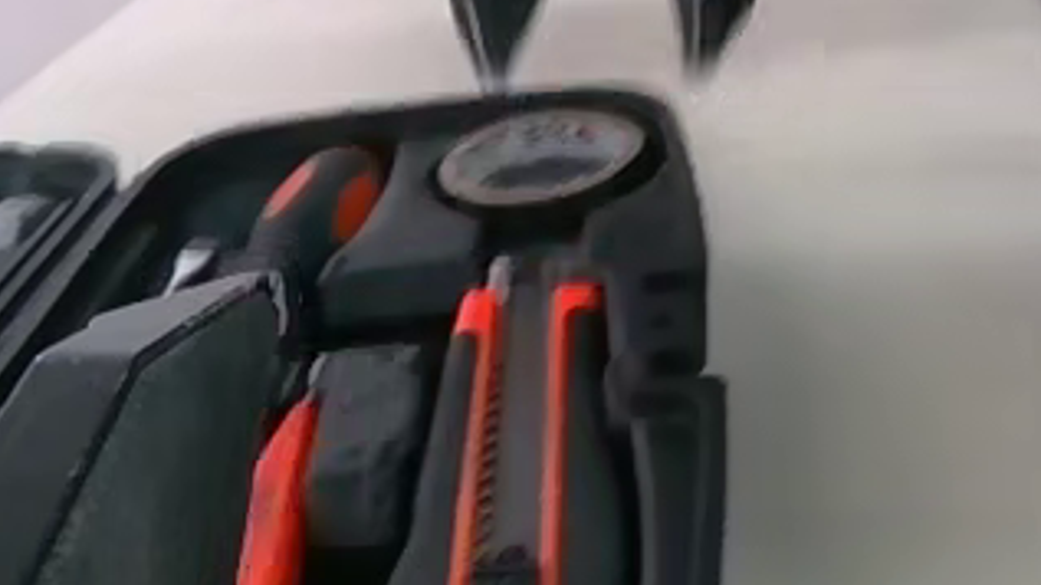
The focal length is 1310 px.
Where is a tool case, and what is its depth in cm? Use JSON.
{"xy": [11, 514], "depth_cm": 6.6}
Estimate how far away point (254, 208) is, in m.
0.333
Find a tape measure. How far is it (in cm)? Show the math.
Position in the image: (559, 152)
Endpoints: (437, 176), (644, 141)
Size in pixels = √((644 − 437)² + (176 − 141)²) = 210 px
True size ≈ 5.1 cm
Depth = focal length × true size ÷ size in pixels = 1310 × 5.1 ÷ 210 = 31.8 cm
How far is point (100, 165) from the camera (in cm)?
34.4
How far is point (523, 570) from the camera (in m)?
0.199
